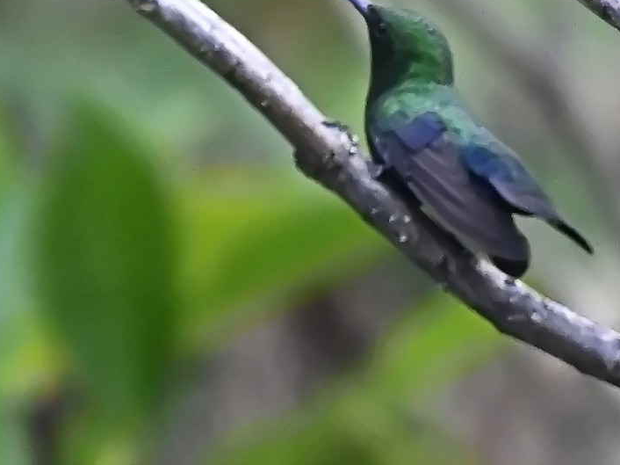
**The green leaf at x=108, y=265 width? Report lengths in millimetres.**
60 mm.

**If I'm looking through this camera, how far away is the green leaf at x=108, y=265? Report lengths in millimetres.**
791 mm.

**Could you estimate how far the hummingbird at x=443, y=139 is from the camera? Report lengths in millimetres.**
466 mm.

